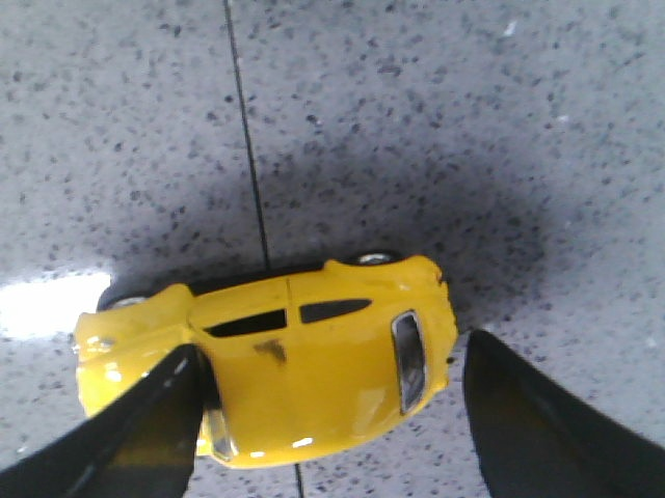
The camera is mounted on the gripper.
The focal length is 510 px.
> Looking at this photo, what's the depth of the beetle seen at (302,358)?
4.4 inches
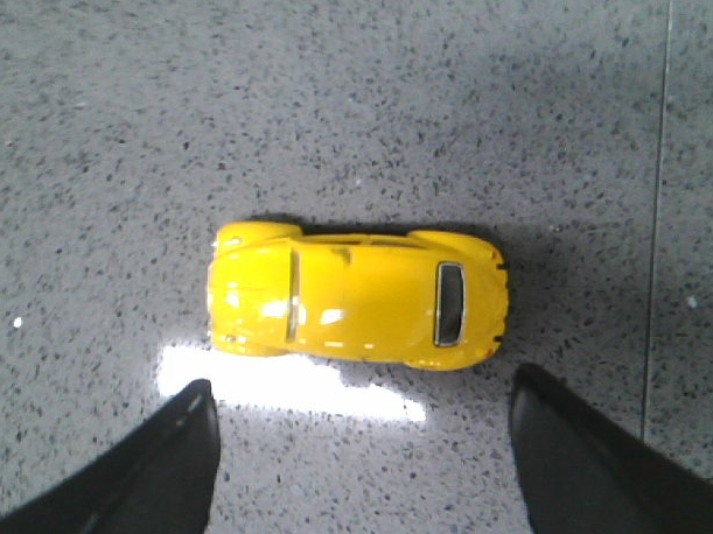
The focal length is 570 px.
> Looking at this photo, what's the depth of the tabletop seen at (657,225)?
7.9 inches
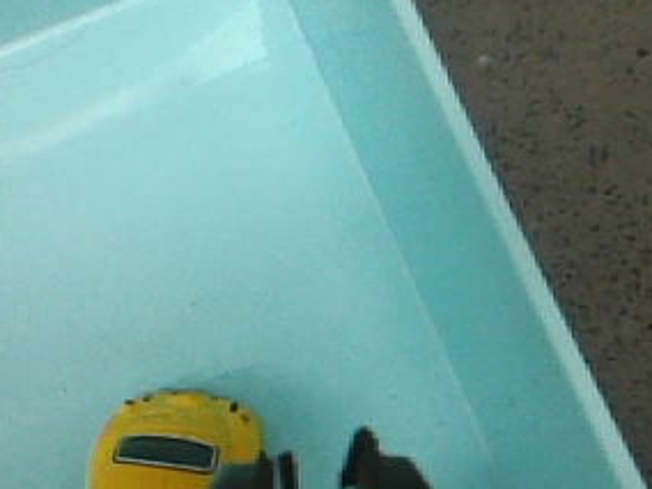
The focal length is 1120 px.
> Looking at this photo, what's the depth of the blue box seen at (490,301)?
10.4 inches
